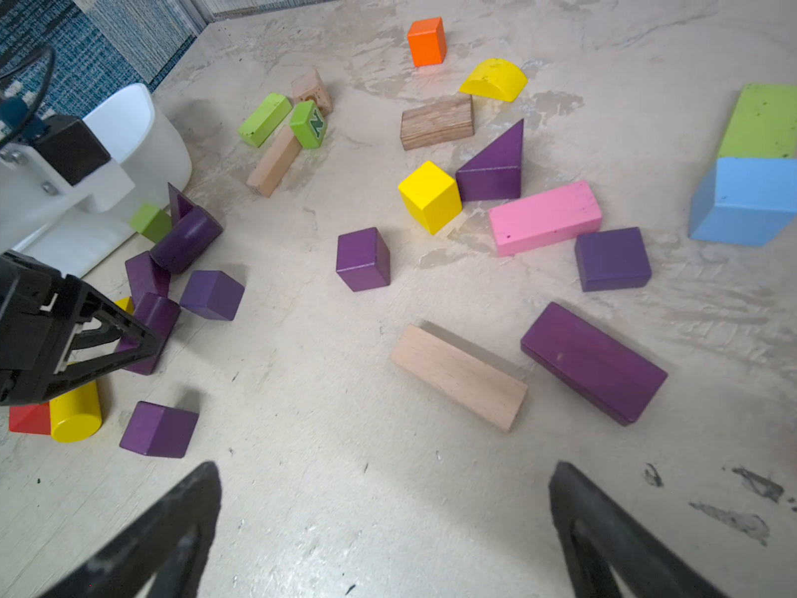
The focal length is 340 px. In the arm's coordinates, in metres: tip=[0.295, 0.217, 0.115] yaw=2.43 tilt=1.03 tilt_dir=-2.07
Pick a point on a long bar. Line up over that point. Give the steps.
Long bar: at (591, 362)
Where the gripper would land: (450, 497)
Offset right in the picture ≈ 0.078 m
Offset up in the picture ≈ 0.054 m
Picture right, in the arm's axes = (cos(yaw), sin(yaw)) = (cos(2.43), sin(2.43)) = (-0.757, 0.653)
Picture up, in the arm's axes = (-sin(yaw), cos(yaw)) = (-0.653, -0.757)
Move = offset right × picture right + offset up × picture up = 0.078 × (-0.757, 0.653) + 0.054 × (-0.653, -0.757) = (-0.094, 0.010) m
Goal = tip + move = (0.295, 0.217) + (-0.094, 0.010) = (0.201, 0.227) m
Distance to move = √((-0.094)² + 0.010²) = 0.095 m
Lined up before moving (within 0.02 m)? 0.095 ≥ 0.02, so no
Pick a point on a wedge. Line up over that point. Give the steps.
Wedge: at (493, 166)
Where the gripper would land: (450, 497)
Offset right in the picture ≈ 0.051 m
Offset up in the picture ≈ 0.176 m
Picture right, in the arm's axes = (cos(yaw), sin(yaw)) = (cos(2.43), sin(2.43)) = (-0.757, 0.653)
Picture up, in the arm's axes = (-sin(yaw), cos(yaw)) = (-0.653, -0.757)
Move = offset right × picture right + offset up × picture up = 0.051 × (-0.757, 0.653) + 0.176 × (-0.653, -0.757) = (-0.154, -0.100) m
Goal = tip + move = (0.295, 0.217) + (-0.154, -0.100) = (0.141, 0.117) m
Distance to move = √((-0.154)² + (-0.100)²) = 0.184 m
Lined up before moving (within 0.02 m)? 0.184 ≥ 0.02, so no
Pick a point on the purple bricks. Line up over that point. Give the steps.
Purple bricks: at (363, 259)
Where the gripper would land: (450, 497)
Offset right in the picture ≈ -0.040 m
Offset up in the picture ≈ 0.128 m
Picture right, in the arm's axes = (cos(yaw), sin(yaw)) = (cos(2.43), sin(2.43)) = (-0.757, 0.653)
Picture up, in the arm's axes = (-sin(yaw), cos(yaw)) = (-0.653, -0.757)
Move = offset right × picture right + offset up × picture up = -0.040 × (-0.757, 0.653) + 0.128 × (-0.653, -0.757) = (-0.053, -0.123) m
Goal = tip + move = (0.295, 0.217) + (-0.053, -0.123) = (0.242, 0.094) m
Distance to move = √((-0.053)² + (-0.123)²) = 0.134 m
Lined up before moving (within 0.02 m)? 0.134 ≥ 0.02, so no
